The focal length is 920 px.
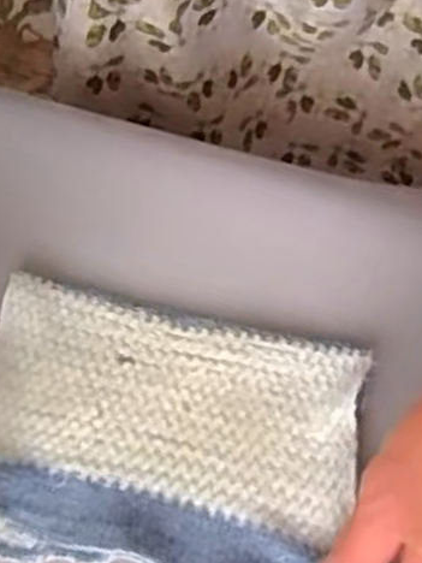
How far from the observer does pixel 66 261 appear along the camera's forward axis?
1.569 ft

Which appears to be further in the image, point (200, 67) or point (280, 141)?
point (280, 141)

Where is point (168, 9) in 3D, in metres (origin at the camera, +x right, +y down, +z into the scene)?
(-0.027, -0.173, 0.584)

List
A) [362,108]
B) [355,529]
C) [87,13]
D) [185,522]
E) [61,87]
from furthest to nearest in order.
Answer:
[362,108] > [61,87] > [87,13] > [185,522] > [355,529]

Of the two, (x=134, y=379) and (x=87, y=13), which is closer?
(x=134, y=379)

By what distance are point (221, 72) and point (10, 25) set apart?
1.635 ft

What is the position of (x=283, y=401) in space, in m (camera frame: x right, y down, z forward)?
(0.033, 0.055, 0.431)

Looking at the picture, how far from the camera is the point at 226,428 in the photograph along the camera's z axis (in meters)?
0.42

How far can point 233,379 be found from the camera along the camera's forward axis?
434 millimetres

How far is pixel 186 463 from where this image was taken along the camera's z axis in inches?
16.40

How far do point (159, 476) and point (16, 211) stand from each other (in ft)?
0.56

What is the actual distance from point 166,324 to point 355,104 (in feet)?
1.15

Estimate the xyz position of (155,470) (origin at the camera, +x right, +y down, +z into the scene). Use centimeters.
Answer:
(-2.5, 8.5, 41.4)

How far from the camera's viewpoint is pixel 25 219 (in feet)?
1.62

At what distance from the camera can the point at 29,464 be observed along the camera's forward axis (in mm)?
411

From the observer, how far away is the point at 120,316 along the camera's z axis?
0.44m

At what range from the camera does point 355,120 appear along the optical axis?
2.413 feet

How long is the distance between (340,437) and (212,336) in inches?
2.91

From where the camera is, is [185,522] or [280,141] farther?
[280,141]

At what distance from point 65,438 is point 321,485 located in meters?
0.12

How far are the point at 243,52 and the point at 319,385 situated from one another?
1.063ft

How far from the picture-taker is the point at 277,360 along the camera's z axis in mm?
438

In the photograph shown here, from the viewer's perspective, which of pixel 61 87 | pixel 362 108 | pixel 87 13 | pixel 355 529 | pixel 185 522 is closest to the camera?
pixel 355 529
